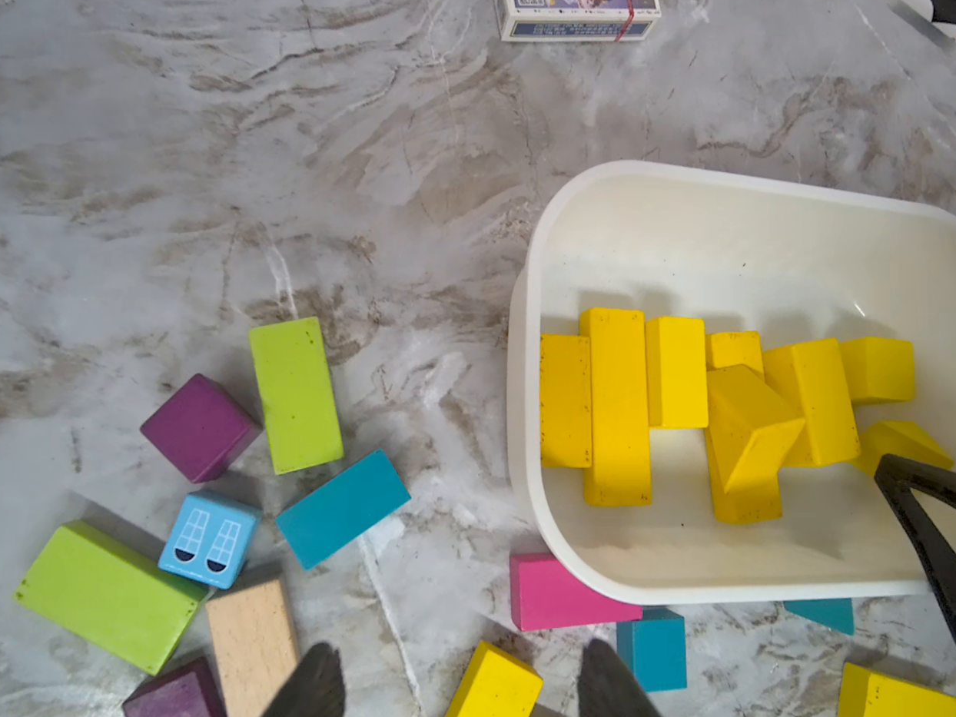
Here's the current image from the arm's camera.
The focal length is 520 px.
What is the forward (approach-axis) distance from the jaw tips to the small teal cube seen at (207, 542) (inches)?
3.6 inches.
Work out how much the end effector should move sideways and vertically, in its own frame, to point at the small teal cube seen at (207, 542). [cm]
Left by 10.0 centimeters, down by 5.8 centimeters.
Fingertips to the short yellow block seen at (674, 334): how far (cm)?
18.9 centimeters.
